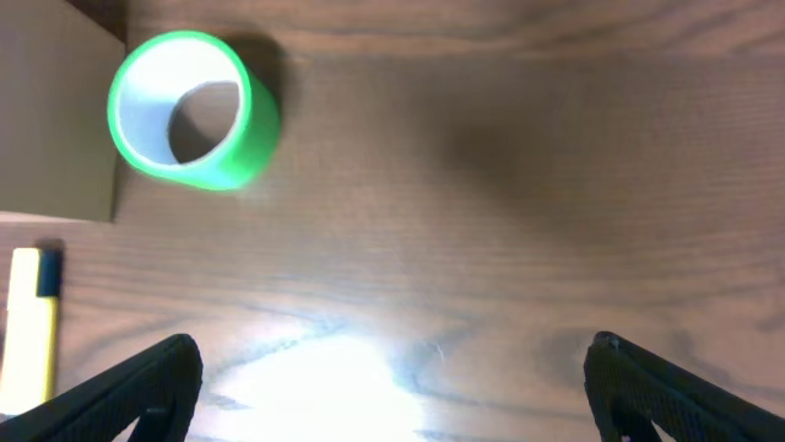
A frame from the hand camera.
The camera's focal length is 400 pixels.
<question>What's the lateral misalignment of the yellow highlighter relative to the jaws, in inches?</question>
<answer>Left 9.5 inches</answer>
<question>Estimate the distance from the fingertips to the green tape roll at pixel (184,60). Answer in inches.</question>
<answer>9.7 inches</answer>
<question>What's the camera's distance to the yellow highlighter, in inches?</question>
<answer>10.5 inches</answer>
